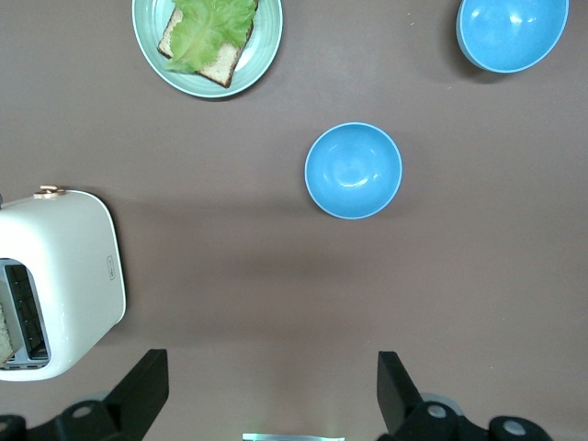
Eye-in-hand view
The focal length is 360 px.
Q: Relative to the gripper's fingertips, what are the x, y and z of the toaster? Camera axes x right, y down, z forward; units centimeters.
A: [-27.4, 1.0, 26.3]
